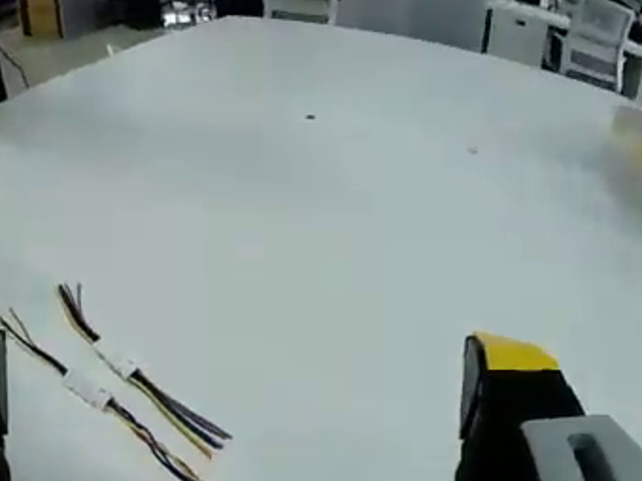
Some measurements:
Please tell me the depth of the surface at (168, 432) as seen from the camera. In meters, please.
0.188 meters
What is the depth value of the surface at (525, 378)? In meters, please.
0.089 meters
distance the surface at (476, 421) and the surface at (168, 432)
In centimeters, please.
16.5 centimeters
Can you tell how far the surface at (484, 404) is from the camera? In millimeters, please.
86 millimeters
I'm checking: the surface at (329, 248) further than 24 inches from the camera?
no
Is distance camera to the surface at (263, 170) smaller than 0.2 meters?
no
